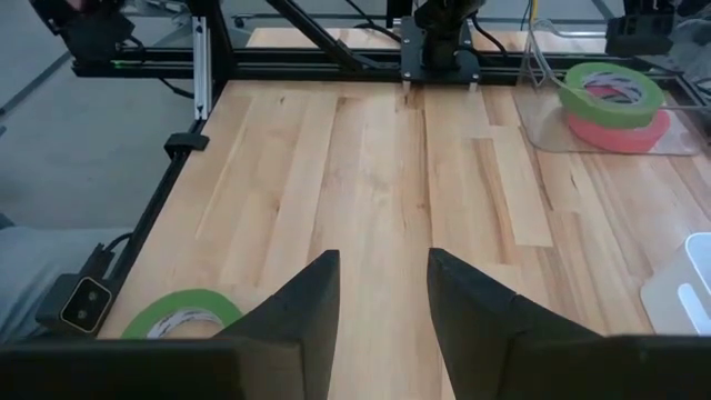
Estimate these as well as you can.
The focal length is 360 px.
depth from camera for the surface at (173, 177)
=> Approx. 48.7 cm
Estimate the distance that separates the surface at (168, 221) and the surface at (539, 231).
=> Approx. 44.1 cm
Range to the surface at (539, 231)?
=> Approx. 41.3 cm
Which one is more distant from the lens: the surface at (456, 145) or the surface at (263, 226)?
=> The surface at (456, 145)
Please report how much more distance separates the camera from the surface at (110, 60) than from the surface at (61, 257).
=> Approx. 23.3 cm
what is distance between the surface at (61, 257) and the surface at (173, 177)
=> Approx. 15.4 cm
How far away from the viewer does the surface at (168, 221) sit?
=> Approx. 43.9 cm
